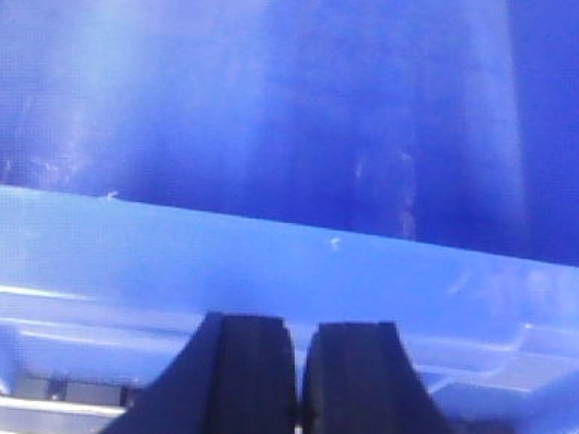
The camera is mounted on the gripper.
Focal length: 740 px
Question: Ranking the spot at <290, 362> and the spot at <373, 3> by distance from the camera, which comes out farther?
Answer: the spot at <373, 3>

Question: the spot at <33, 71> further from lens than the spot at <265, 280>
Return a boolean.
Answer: true

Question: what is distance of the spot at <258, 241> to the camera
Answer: 153 millimetres

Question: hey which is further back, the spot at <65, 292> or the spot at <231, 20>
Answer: the spot at <231, 20>

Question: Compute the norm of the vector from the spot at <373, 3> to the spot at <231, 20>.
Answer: 82 millimetres

